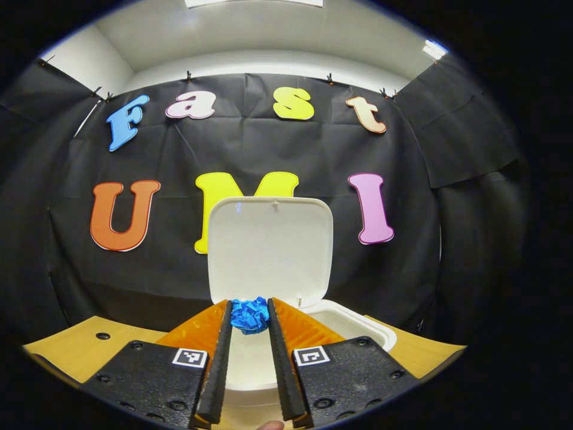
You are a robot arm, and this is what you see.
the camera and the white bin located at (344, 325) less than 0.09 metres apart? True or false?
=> false
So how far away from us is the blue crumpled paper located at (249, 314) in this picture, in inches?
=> Approximately 4.5 inches.
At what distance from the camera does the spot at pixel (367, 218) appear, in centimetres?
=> Approximately 63.6 centimetres.
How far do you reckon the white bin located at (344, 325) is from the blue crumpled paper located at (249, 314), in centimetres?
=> 17.6 centimetres or so.
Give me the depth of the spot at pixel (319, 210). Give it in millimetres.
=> 248 millimetres or so.
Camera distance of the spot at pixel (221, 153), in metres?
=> I'd say 0.577 metres.
